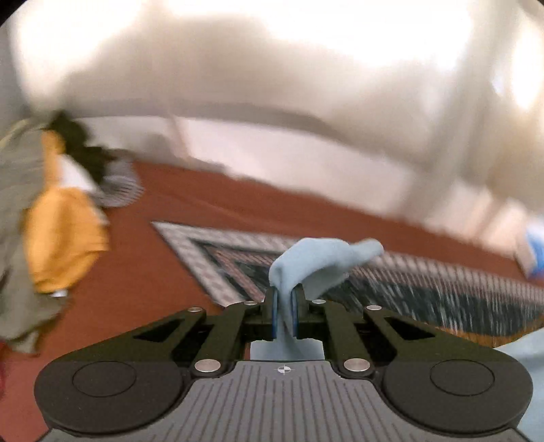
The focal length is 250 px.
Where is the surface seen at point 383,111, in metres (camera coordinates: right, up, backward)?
(0.167, 0.179, -0.356)

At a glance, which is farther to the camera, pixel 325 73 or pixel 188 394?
pixel 325 73

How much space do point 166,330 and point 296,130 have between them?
387mm

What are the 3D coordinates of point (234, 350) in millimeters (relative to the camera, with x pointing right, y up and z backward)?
(-13, -36, -67)

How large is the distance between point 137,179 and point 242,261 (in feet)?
0.866

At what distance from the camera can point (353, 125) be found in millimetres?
383

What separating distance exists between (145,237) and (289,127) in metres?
0.287

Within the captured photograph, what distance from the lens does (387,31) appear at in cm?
27.2

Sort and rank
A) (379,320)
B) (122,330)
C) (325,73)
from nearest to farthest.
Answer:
(379,320) < (122,330) < (325,73)

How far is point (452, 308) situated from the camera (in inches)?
12.64

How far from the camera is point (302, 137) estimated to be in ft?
1.357

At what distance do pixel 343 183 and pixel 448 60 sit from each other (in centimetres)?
29.7

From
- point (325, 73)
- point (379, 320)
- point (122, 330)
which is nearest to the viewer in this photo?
point (379, 320)

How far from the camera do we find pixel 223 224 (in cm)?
37.7

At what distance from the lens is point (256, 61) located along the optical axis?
1.113 feet

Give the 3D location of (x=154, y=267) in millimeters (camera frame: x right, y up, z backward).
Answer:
(-165, -58, -312)

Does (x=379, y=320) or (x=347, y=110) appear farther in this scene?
(x=347, y=110)

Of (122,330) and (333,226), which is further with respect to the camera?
(333,226)

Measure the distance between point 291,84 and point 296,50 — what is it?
0.188 ft

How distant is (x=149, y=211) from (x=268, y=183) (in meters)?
0.218

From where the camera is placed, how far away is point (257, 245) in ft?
1.177

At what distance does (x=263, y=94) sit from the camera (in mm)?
374

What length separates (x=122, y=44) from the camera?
313mm
